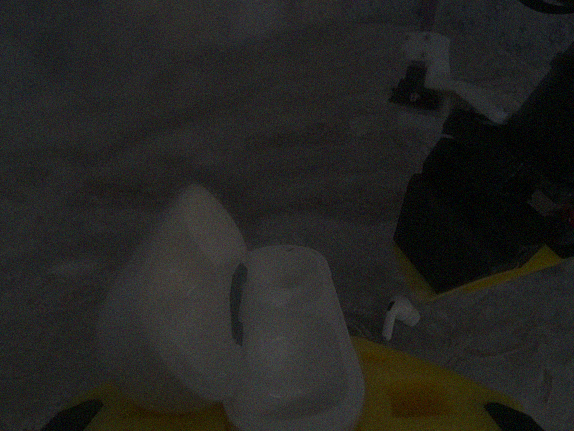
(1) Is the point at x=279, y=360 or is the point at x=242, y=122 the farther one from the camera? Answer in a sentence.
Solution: The point at x=242, y=122, it's more distant.
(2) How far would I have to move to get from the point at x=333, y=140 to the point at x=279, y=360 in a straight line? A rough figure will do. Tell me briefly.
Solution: Around 38 cm, point to point.
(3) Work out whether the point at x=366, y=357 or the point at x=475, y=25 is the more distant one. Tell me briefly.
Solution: The point at x=475, y=25, by depth.
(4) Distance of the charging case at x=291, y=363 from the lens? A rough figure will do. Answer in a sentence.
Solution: The depth is 6 cm.
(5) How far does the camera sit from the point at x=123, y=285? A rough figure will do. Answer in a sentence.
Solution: The depth is 6 cm.
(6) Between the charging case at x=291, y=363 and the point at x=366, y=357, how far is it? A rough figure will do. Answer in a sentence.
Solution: I'd say 2 cm.
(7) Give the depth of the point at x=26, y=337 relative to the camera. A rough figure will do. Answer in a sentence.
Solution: That's 25 cm.
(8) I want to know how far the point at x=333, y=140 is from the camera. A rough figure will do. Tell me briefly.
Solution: Approximately 43 cm.
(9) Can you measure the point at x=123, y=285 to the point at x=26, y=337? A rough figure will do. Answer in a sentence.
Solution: I'd say 25 cm.
